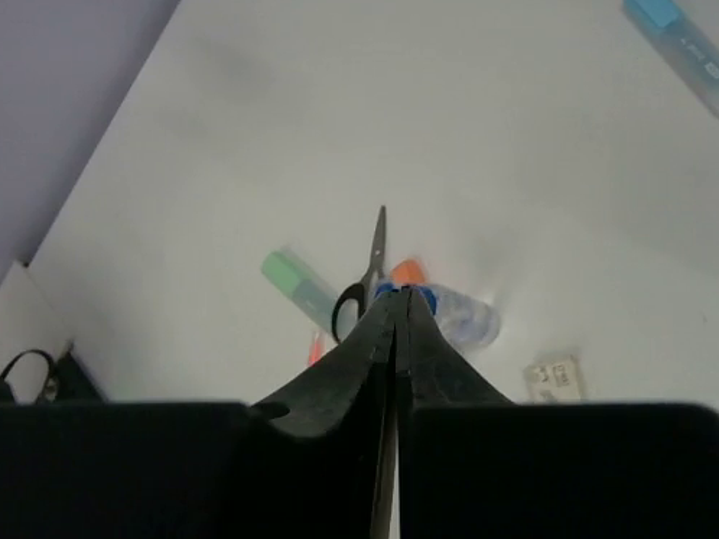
Determine if the blue marker at <676, 38> is positioned left of the end effector.
[A] No
[B] Yes
[A]
Estimate how far from the lens the blue marker at <676, 38> is.
[A] 15.0 in
[B] 49.0 in
[C] 27.1 in
[D] 88.4 in
[A]
